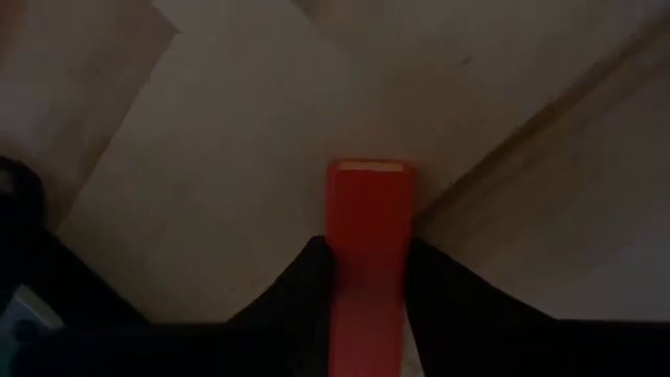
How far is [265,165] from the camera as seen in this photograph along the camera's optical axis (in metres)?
0.110

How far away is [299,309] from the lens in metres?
0.061

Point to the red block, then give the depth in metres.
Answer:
(369, 211), 0.092 metres

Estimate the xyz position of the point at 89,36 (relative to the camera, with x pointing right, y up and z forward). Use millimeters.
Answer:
(-81, 51, 109)

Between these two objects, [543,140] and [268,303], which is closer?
[268,303]

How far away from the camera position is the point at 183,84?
108 mm

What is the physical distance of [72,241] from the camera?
0.138 meters

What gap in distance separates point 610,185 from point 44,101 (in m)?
0.184

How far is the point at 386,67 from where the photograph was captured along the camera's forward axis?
0.094 m

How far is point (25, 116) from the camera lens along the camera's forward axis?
0.124 meters

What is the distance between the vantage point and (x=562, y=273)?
0.331 ft

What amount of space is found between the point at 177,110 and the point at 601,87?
122 mm

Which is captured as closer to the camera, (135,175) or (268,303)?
(268,303)

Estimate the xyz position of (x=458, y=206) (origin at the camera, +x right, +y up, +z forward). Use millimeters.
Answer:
(36, -5, 101)

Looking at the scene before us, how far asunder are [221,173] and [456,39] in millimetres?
82

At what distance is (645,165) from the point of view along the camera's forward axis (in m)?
0.088

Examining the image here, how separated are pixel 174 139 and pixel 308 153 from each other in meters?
0.047
